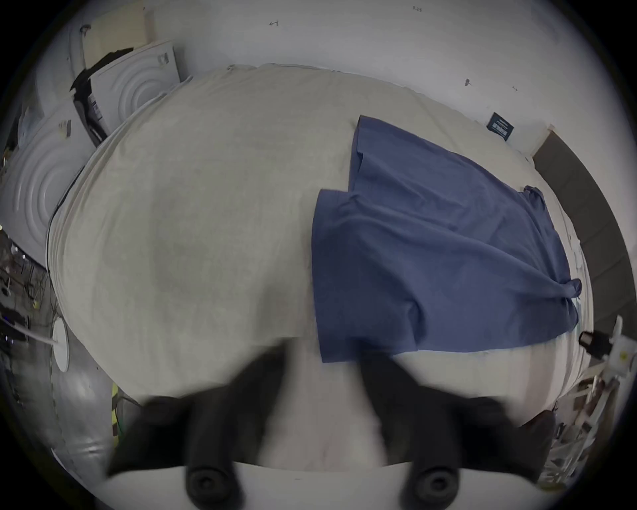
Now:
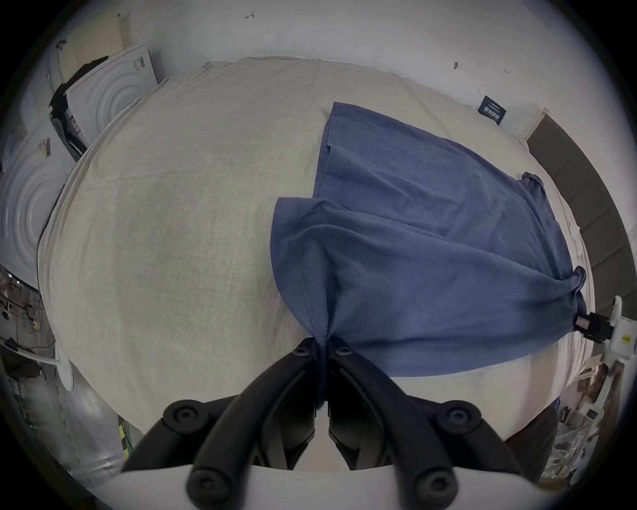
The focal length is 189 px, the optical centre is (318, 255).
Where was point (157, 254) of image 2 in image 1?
[202, 227]
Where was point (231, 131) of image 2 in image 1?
[269, 130]
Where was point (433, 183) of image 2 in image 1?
[443, 189]
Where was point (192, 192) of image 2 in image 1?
[238, 178]
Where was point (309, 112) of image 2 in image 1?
[338, 121]
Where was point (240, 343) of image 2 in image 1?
[284, 306]
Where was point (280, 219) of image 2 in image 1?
[322, 206]
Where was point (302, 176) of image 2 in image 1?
[337, 174]
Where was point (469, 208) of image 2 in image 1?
[473, 212]
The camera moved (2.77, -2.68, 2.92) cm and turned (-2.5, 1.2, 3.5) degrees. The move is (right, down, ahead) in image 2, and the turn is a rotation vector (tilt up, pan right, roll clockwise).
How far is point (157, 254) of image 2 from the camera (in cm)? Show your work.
Match in image 1: (202, 227)
Lens distortion: too large to triangulate
Estimated depth ≈ 13.5 cm
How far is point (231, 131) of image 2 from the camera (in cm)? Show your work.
Match in image 1: (269, 130)
Lens distortion: too large to triangulate
Estimated depth ≈ 20.4 cm
